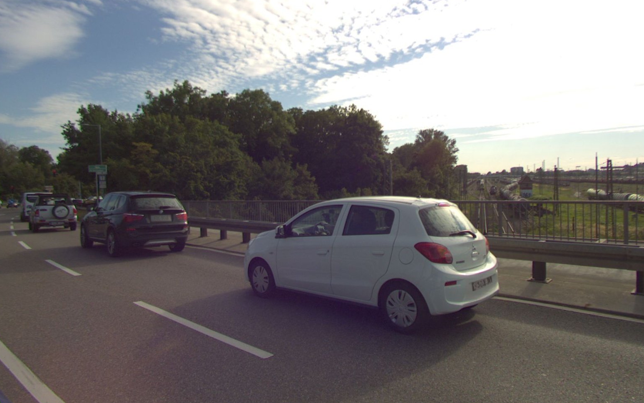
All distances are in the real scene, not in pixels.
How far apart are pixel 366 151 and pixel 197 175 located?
33721 mm

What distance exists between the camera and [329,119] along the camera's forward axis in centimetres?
7076

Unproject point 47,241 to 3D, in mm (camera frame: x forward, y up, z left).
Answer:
(15129, -1419, 9977)

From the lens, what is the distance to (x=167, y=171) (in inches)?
1431

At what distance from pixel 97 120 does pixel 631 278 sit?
165 feet

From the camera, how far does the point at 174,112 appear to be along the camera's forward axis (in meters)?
56.0

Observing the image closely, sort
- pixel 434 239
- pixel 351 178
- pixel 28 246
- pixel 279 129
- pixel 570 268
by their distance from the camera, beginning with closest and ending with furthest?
pixel 434 239
pixel 570 268
pixel 28 246
pixel 279 129
pixel 351 178

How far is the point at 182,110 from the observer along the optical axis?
55.1 m

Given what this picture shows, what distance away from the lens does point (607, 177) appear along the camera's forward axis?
186 ft

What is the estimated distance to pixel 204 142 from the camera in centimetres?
4139

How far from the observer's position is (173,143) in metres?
40.3

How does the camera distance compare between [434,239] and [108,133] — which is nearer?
[434,239]

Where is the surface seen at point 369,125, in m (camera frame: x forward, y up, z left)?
(67.67, 12.17, -7.73)

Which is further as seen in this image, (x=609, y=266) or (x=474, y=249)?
(x=609, y=266)

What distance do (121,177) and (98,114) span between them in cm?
1344

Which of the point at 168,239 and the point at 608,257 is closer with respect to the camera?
the point at 608,257

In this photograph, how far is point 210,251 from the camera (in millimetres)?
11542

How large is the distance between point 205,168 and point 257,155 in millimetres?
28333

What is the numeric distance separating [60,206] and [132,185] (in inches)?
711

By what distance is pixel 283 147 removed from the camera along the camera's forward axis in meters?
63.6

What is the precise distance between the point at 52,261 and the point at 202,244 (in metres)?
3.92

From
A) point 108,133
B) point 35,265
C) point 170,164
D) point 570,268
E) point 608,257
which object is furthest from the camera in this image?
point 108,133

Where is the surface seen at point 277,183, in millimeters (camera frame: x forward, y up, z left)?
(46792, 2010, 5024)
